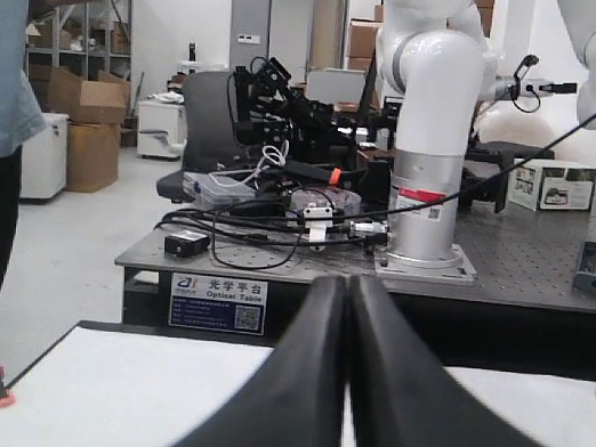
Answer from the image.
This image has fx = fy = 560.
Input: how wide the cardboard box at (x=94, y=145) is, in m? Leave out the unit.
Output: 0.36
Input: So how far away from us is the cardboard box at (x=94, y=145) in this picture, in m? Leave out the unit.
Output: 3.79
